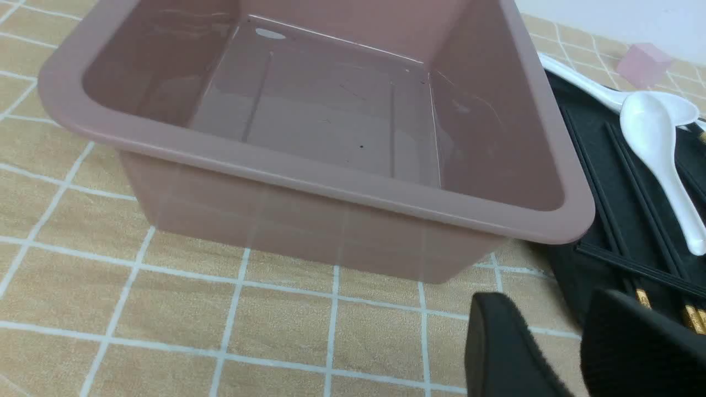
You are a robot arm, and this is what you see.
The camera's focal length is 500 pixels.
Point 620,85 sits 21.9 in from the camera.
As for point 285,170 and point 33,97, the farther away is point 33,97.
The 3D distance between point 620,85 and point 33,97 comes to 21.8 in.
How much farther point 644,27 is than point 32,284 from the camera: 16.4 in.
The direct distance between point 119,236 and point 325,326 works out to 4.3 in.
The depth of point 325,326 is 9.6 in.
